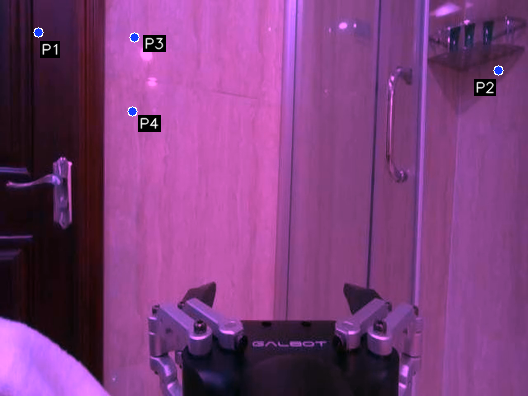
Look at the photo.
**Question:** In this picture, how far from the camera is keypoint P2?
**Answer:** 100.5 centimetres or so.

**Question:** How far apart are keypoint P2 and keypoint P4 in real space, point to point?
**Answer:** Approximately 126.3 centimetres.

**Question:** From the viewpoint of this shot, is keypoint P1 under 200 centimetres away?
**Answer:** yes

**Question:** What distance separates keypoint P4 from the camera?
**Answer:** About 69.2 centimetres.

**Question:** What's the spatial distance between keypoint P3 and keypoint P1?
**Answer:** Straight line: 24.5 centimetres.

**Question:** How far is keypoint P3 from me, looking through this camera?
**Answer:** Approximately 68.9 centimetres.

